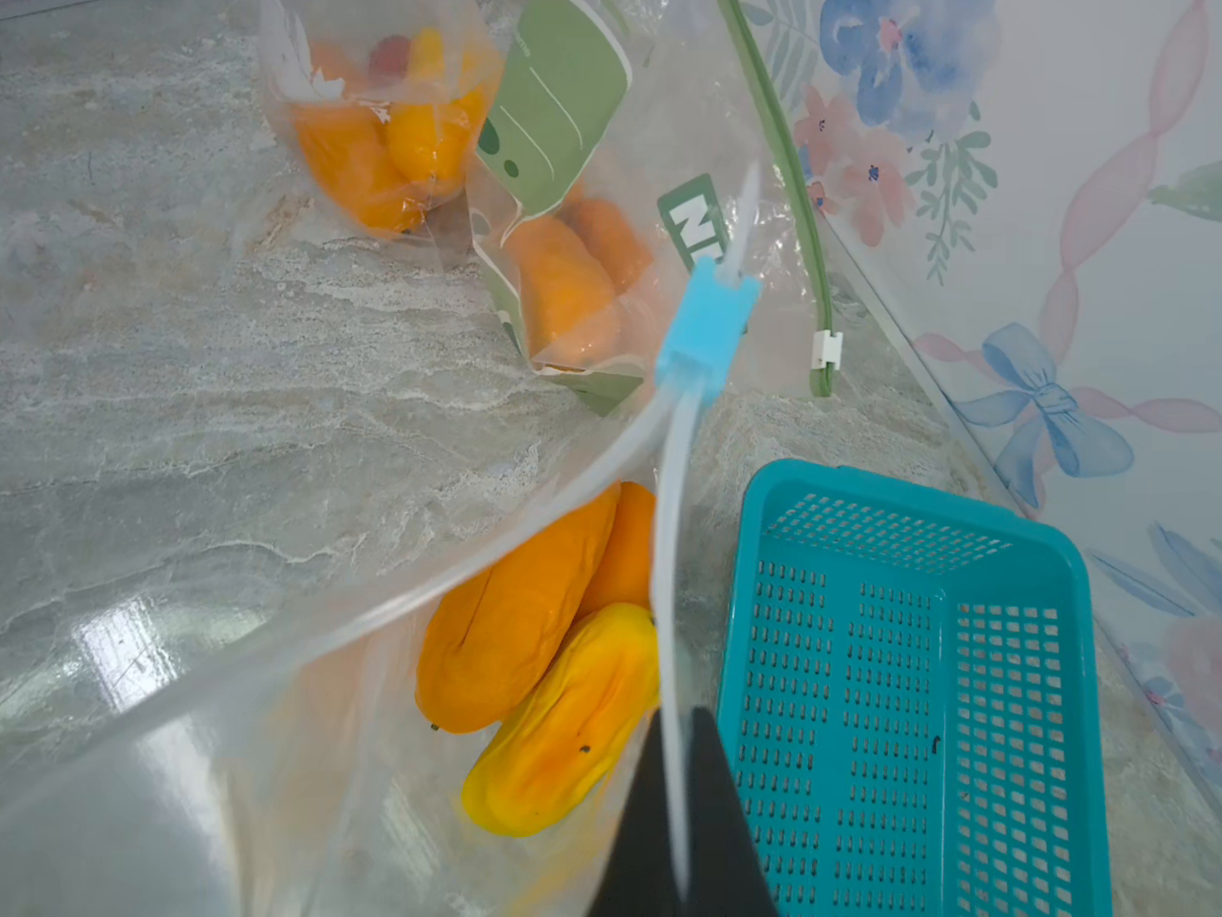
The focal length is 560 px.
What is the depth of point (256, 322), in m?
0.382
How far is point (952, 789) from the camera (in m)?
0.439
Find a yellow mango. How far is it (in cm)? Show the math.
Pixel: (562, 738)
Endpoints: (531, 695), (618, 759)
Size in the image = √((618 - 531)² + (759 - 695)²) = 108 px
Real size ≈ 5.1 cm
Depth = focal length · real size / size in the image = 560 · 5.1 / 108 = 26.4 cm
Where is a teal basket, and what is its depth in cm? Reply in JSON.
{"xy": [911, 675], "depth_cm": 46.3}
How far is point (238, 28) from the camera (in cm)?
43.1
